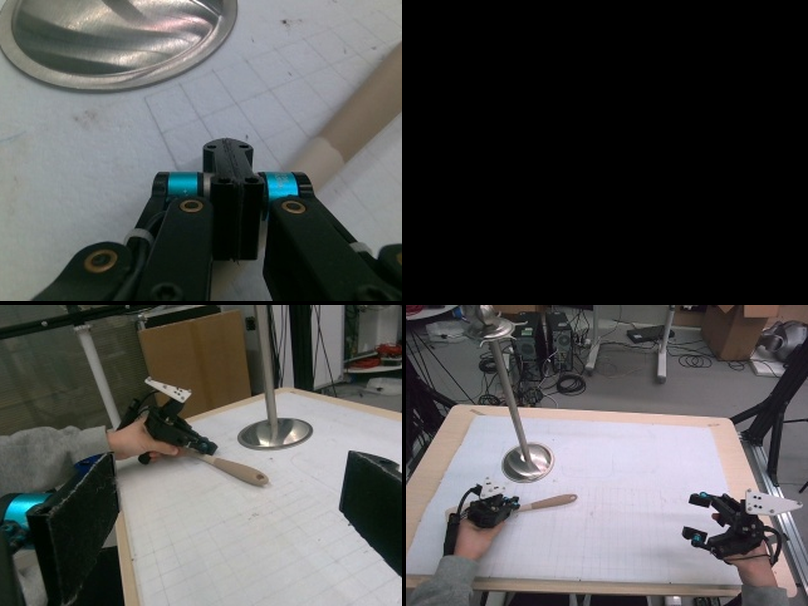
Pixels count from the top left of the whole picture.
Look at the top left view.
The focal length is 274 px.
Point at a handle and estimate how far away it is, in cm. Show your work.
Position in the image: (385, 93)
Edge pixels: (365, 81), (397, 114)
Size in the image = sqrt((397 - 365)^2 + (114 - 81)^2) = 46 px
Real size: about 2.1 cm
Distance from the camera = focal length * real size / size in the image = 274 * 2.1 / 46 = 12.5 cm
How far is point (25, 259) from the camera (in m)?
0.099
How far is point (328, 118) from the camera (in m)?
0.129
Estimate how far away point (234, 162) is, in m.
0.082
